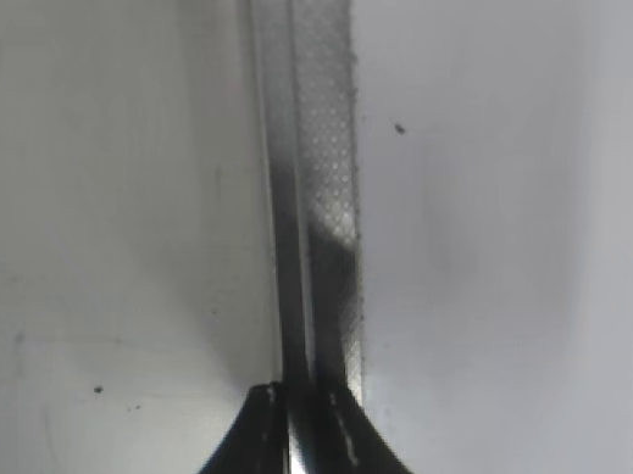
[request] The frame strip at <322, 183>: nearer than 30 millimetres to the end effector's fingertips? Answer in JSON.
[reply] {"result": false}
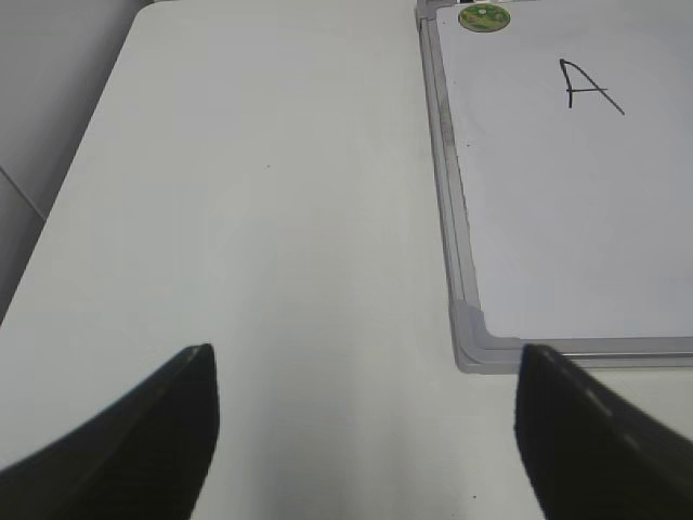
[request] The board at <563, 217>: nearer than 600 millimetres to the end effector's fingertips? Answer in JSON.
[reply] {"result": true}
